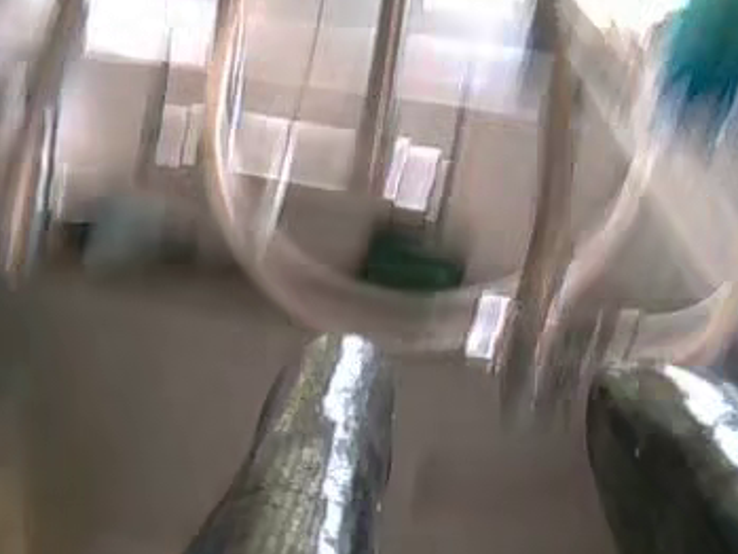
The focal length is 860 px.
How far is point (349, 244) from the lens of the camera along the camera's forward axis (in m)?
0.52

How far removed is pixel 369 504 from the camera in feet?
0.23

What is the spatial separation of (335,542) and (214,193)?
0.45 meters

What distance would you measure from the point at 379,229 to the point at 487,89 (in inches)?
4.12

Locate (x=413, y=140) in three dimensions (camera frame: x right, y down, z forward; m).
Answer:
(0.027, -0.079, 0.508)

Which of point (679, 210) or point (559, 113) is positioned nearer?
point (559, 113)

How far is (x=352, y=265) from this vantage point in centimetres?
51.6

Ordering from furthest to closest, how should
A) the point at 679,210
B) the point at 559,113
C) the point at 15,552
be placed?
the point at 15,552 > the point at 679,210 > the point at 559,113

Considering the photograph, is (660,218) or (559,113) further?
(660,218)

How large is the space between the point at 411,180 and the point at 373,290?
6.8cm

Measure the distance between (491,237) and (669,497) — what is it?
0.47 metres

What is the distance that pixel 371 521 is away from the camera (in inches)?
2.66

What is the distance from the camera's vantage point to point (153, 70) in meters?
0.57

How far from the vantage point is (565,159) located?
351 mm

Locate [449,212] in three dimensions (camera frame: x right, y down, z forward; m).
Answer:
(0.051, -0.039, 0.532)

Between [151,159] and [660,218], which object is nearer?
[660,218]

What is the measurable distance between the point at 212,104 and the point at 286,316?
0.429ft

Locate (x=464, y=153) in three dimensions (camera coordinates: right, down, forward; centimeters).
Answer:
(5.8, -7.3, 51.9)

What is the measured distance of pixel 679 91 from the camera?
346mm

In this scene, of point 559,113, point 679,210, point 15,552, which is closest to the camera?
point 559,113

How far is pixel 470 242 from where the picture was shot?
1.753 ft

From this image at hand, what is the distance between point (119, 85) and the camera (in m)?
0.58

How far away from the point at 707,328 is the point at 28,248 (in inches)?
11.53
